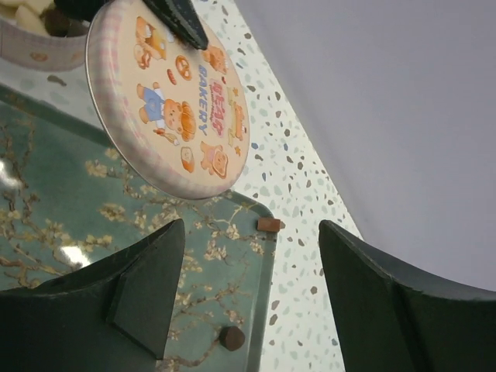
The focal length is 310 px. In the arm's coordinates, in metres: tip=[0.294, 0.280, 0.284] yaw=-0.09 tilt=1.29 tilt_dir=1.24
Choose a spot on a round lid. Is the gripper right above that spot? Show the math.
Round lid: pixel (169, 101)
Spot straight below the gripper: (104, 264)
Offset right in the image ≈ -0.036 m, ignoring height (the point only appears right of the landing spot because of the viewpoint)
Offset up in the image ≈ 0.072 m
Image right, in the arm's axes = (cos(yaw), sin(yaw)) = (cos(-0.09), sin(-0.09)) = (0.996, -0.090)
Image up, in the arm's axes = (-sin(yaw), cos(yaw)) = (0.090, 0.996)
Move = offset right * image right + offset up * image up = -0.036 * (0.996, -0.090) + 0.072 * (0.090, 0.996) = (-0.029, 0.075) m
Target = tip + move = (0.294, 0.280) + (-0.029, 0.075) = (0.265, 0.355) m
Length of the move = sqrt((-0.029)^2 + 0.075^2) = 0.080 m
Lined up (within 0.02 m)? 0.080 >= 0.02, so no
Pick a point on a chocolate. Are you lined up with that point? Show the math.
Chocolate: pixel (231, 337)
Spot straight below the gripper: (104, 264)
Offset right in the image ≈ 0.168 m
Offset up in the image ≈ -0.086 m
Image right, in the arm's axes = (cos(yaw), sin(yaw)) = (cos(-0.09), sin(-0.09)) = (0.996, -0.090)
Image up, in the arm's axes = (-sin(yaw), cos(yaw)) = (0.090, 0.996)
Move = offset right * image right + offset up * image up = 0.168 * (0.996, -0.090) + (-0.086) * (0.090, 0.996) = (0.160, -0.101) m
Target = tip + move = (0.294, 0.280) + (0.160, -0.101) = (0.454, 0.179) m
Length of the move = sqrt(0.160^2 + (-0.101)^2) = 0.189 m
Lined up (within 0.02 m)? 0.189 >= 0.02, so no
